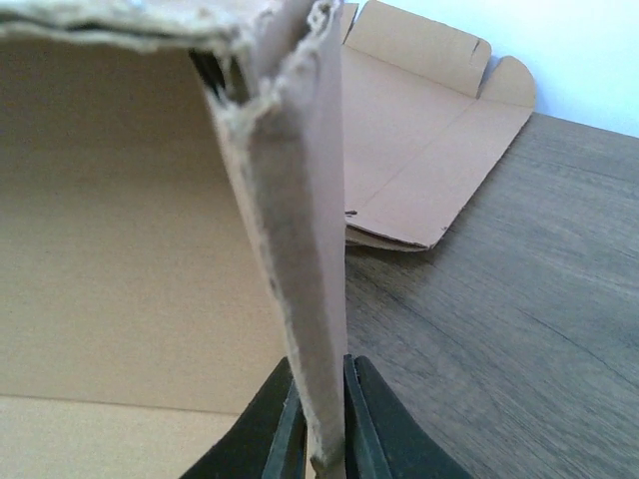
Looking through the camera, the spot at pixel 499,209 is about 11.7 in away.
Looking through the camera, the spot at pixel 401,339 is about 8.6 in away.
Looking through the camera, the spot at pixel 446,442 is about 7.0 in away.
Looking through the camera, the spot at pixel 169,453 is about 6.9 in away.
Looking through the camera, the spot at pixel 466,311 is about 9.0 in away.
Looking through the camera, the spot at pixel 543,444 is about 6.8 in away.
